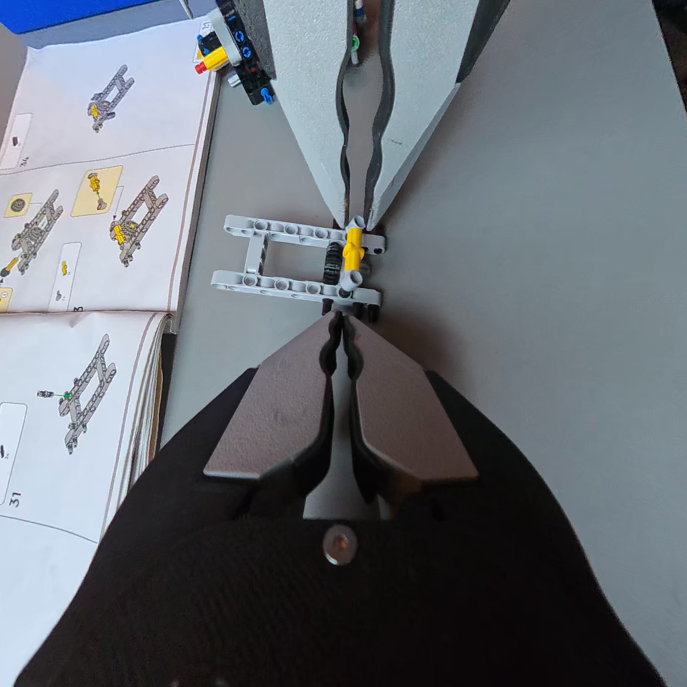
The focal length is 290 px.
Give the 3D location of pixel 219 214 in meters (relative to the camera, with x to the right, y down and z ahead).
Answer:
(-0.082, -0.085, 0.191)

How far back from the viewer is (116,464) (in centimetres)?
14.8

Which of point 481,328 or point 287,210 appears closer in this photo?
point 481,328

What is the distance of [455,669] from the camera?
38mm

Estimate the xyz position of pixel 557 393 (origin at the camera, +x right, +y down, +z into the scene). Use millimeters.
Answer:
(97, 23, 131)

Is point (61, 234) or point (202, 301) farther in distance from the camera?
point (61, 234)

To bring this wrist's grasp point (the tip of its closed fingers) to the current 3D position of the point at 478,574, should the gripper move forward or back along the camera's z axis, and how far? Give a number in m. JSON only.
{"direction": "back", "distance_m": 0.106}

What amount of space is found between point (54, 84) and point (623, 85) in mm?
423

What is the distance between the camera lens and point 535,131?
164 mm

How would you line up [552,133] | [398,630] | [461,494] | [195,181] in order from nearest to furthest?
[398,630] < [461,494] < [552,133] < [195,181]

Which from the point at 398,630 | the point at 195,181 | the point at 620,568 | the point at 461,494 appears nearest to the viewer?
the point at 398,630

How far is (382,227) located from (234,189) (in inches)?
4.19

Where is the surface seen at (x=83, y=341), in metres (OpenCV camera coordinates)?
(-0.153, -0.001, 0.170)

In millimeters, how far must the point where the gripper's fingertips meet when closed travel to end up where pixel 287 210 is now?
83

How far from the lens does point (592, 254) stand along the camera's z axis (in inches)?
5.61

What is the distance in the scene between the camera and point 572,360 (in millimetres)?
133

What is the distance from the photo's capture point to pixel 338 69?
0.305ft

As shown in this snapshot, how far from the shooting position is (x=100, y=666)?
0.125 feet

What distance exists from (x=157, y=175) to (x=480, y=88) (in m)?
0.219

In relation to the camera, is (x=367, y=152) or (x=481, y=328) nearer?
(x=481, y=328)

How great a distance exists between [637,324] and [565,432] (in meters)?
0.060

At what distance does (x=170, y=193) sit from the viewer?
0.196 m

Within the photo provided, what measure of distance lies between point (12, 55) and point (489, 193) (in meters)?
0.471

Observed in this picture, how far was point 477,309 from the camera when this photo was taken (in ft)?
0.479

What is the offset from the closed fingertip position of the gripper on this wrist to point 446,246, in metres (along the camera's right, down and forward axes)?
(0.056, -0.038, 0.005)

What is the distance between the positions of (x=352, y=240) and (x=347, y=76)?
0.146 meters

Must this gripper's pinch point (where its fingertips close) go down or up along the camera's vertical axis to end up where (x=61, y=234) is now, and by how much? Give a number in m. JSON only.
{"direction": "up", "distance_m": 0.062}
